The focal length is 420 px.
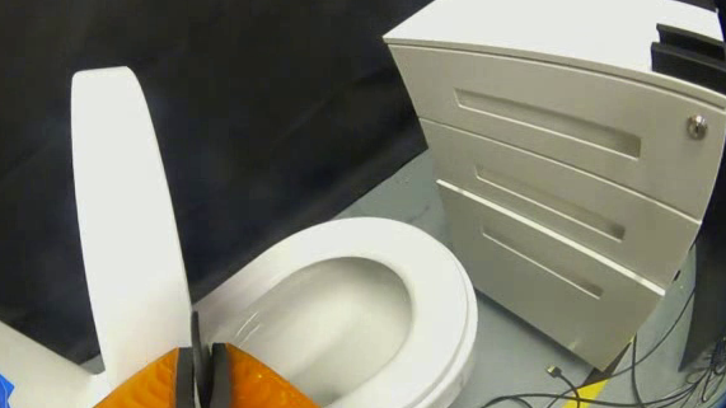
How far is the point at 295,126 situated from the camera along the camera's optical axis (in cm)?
113.1

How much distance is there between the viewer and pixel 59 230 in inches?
31.91

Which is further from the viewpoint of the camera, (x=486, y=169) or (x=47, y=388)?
(x=486, y=169)

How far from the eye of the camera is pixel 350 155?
1.30 m

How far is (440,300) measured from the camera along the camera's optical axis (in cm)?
43.9

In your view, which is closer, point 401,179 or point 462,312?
point 462,312

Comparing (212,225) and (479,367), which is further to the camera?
(212,225)

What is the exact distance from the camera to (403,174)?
1.40m

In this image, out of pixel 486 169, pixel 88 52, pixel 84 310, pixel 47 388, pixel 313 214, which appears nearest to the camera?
pixel 47 388

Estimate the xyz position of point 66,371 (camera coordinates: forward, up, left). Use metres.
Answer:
(0.437, -0.291, 0.390)

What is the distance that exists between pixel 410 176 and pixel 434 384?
1066 millimetres

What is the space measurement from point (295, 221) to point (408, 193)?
0.37m

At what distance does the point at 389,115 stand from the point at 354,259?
858 millimetres

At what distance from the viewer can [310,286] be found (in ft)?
2.00

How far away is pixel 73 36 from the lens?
0.65 m

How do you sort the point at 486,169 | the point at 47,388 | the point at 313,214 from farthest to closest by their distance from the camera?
1. the point at 313,214
2. the point at 486,169
3. the point at 47,388

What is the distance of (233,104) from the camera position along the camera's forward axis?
982 millimetres

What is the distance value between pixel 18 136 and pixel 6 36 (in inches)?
10.44

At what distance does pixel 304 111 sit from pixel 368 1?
0.43m

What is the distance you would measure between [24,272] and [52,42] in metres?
0.69

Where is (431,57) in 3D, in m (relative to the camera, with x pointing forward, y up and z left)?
(0.470, 0.192, -0.094)

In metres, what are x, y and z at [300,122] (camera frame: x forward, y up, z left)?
(1.135, 0.259, 0.167)

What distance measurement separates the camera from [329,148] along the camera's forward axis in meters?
1.24
